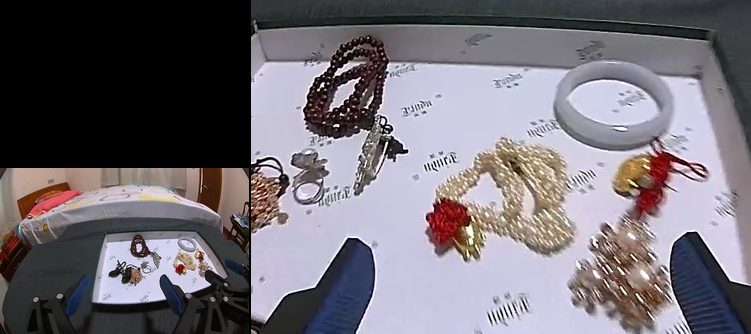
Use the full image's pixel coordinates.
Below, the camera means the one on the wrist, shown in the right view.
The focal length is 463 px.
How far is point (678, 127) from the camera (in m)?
0.253
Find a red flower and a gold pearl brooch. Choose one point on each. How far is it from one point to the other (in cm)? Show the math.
Red flower: at (447, 222), depth ≈ 19.8 cm
Gold pearl brooch: at (623, 276), depth ≈ 17.0 cm
Gap in the image plane ≈ 7.4 cm
Depth gap = 19.8 - 17.0 = 2.8 cm
Total distance = √(gap in the image plane² + depth gap²) = √(7.4² + 2.8²) = 7.9 cm
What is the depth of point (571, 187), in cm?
22.5
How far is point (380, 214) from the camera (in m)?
0.214
